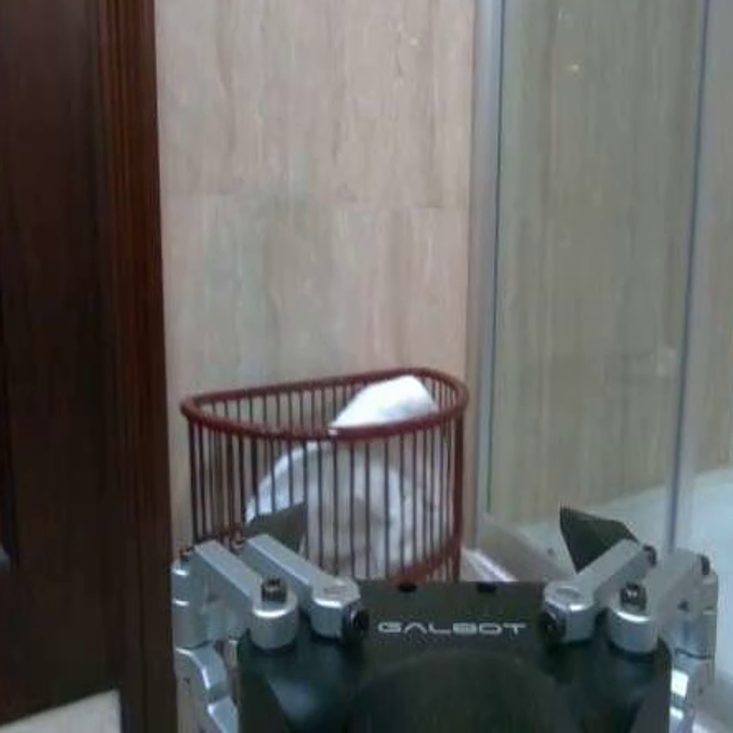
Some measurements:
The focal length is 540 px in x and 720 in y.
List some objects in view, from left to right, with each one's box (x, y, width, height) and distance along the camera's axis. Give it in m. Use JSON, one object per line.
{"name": "red wire basket", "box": [181, 369, 287, 212], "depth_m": 0.607}
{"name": "white towel", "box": [245, 376, 203, 202], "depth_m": 0.604}

